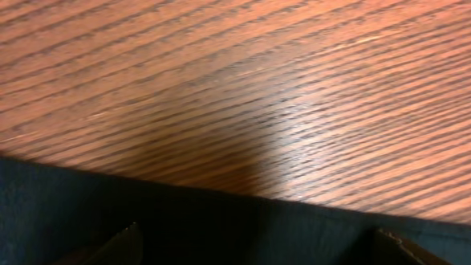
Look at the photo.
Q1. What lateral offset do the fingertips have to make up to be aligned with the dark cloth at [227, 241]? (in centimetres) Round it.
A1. left 1 centimetre

